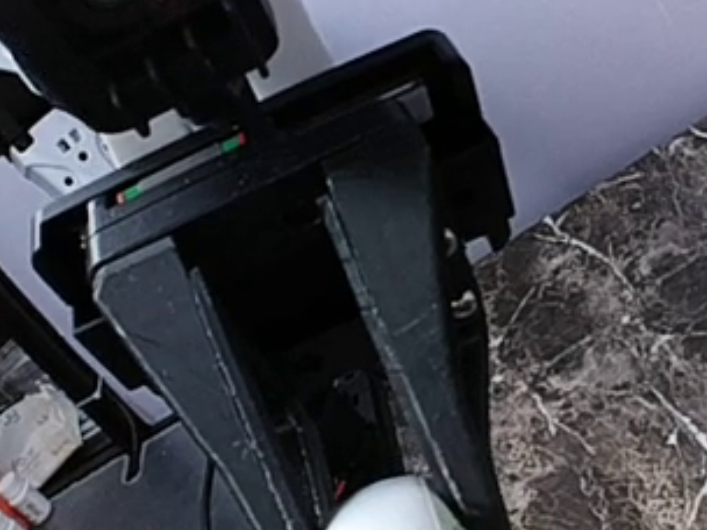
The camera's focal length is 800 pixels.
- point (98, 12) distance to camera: 0.102 metres
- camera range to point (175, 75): 0.118 metres
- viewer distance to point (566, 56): 0.698 metres
